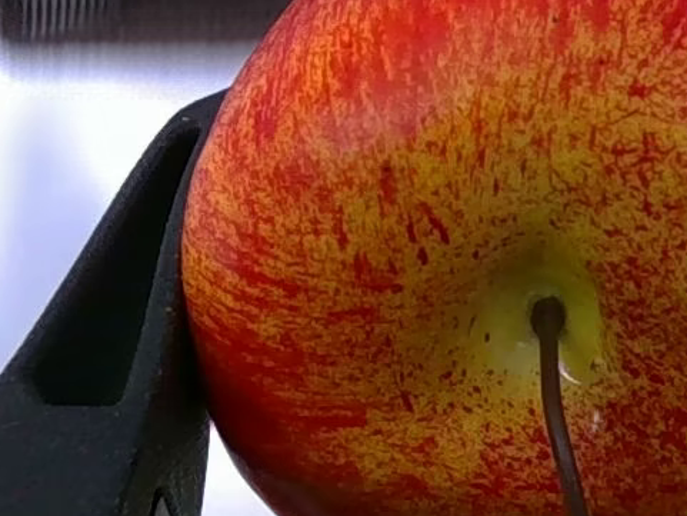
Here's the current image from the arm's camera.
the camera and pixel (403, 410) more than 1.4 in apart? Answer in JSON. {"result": true}
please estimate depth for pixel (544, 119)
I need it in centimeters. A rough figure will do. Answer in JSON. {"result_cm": 8}
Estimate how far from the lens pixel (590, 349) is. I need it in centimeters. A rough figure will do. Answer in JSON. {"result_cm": 9}
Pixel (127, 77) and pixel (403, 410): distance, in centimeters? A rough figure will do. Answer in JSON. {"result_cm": 57}
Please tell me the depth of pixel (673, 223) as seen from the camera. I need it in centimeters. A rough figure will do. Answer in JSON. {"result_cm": 8}
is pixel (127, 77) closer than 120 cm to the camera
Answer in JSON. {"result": true}
